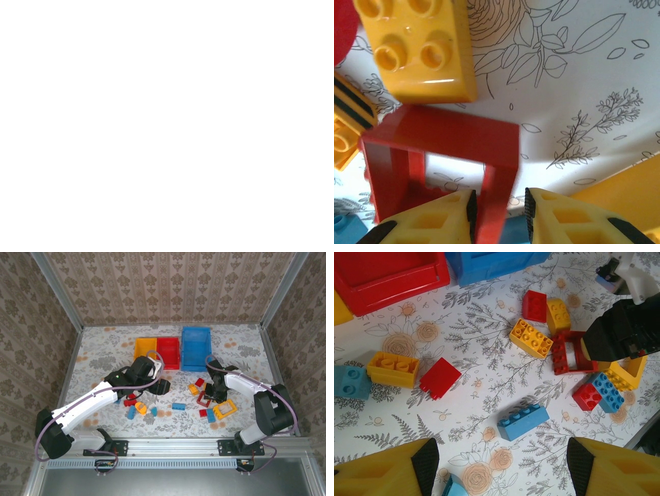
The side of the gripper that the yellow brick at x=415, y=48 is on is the left.
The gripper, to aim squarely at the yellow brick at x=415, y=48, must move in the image up.
